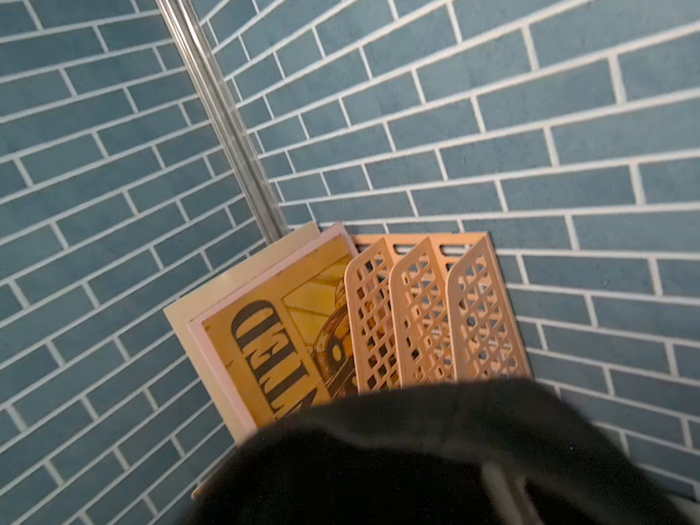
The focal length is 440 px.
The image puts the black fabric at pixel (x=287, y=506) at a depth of 83 millimetres.
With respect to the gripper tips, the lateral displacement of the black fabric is 17 millimetres to the left.
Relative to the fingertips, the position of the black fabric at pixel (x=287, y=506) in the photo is lower.
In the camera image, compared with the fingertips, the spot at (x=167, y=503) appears lower.
